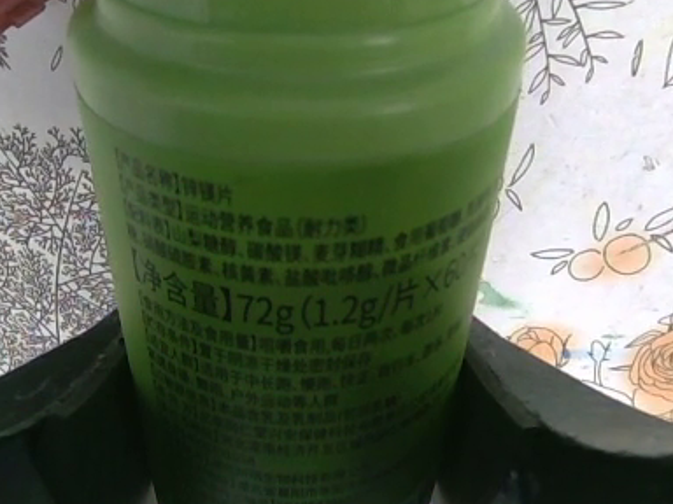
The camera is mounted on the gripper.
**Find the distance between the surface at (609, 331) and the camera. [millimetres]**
about 192 mm

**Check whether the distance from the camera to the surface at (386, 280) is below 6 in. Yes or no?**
yes

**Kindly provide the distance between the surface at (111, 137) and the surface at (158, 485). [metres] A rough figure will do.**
about 0.06 m

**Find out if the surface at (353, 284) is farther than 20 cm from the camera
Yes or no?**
no

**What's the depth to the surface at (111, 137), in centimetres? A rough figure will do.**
about 7 cm

